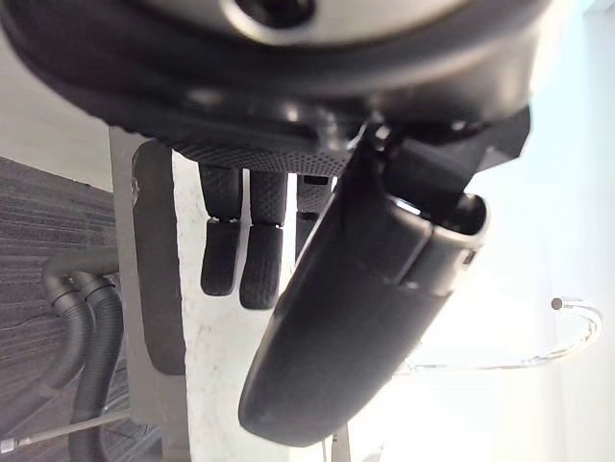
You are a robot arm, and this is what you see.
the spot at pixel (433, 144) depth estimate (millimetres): 51
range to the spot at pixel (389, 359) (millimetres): 66
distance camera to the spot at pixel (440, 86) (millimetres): 46
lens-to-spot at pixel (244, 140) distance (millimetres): 60
